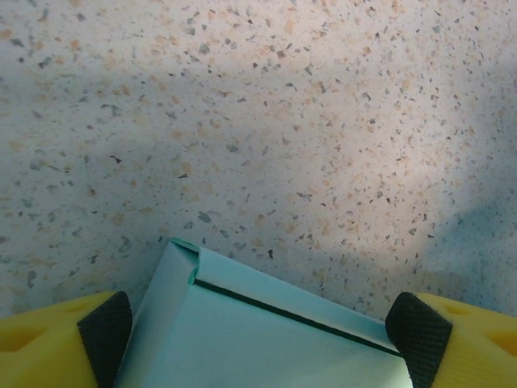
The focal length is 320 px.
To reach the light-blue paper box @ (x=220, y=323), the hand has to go left.
